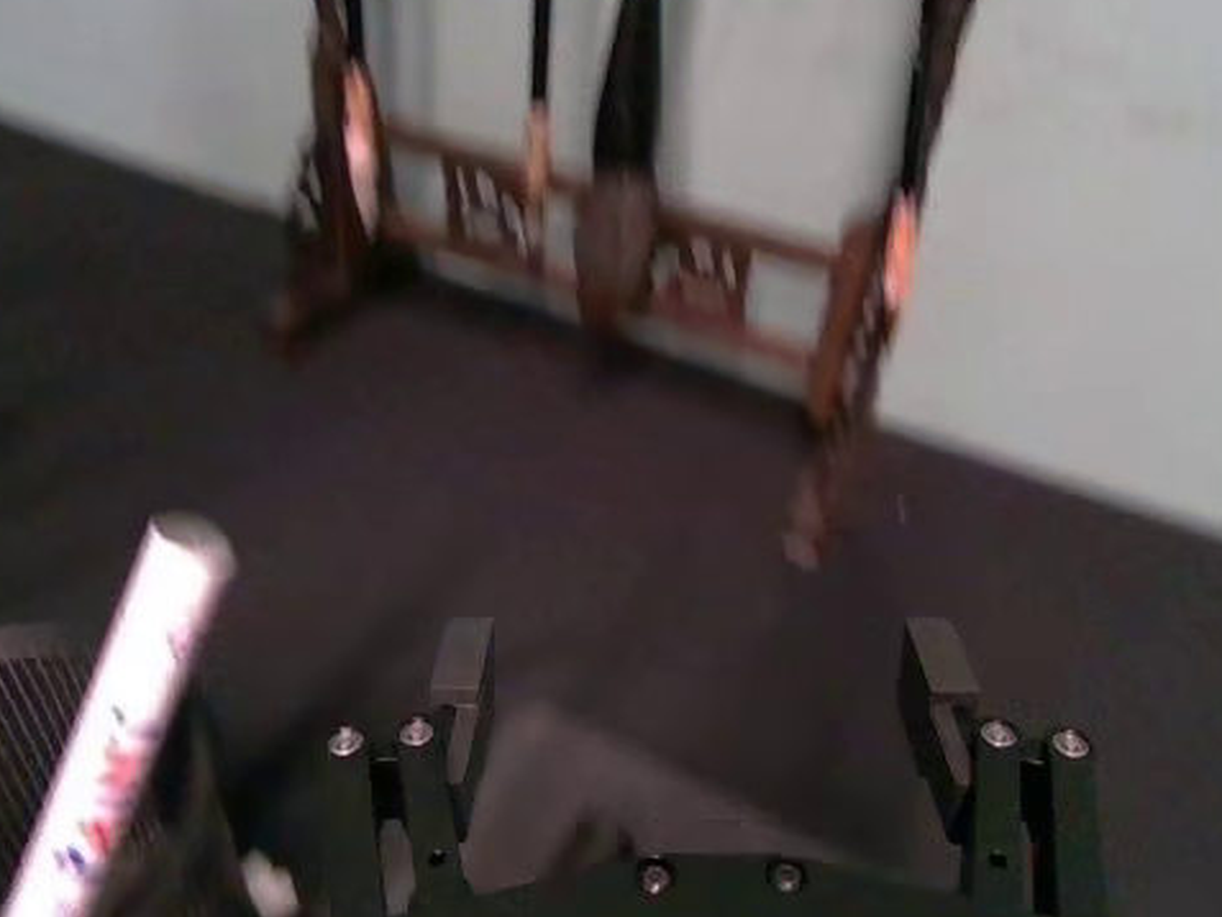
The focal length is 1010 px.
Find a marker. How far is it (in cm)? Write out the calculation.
Pixel: (108, 767)
Opposite edges: (75, 722), (156, 754)
Size in the image = √((156 - 75)² + (754 - 722)²) = 87 px
True size ≈ 1.7 cm
Depth = focal length · true size / size in the image = 1010 · 1.7 / 87 = 19.7 cm
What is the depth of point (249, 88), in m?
0.55
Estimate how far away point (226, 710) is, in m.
0.32
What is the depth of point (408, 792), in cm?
13.2
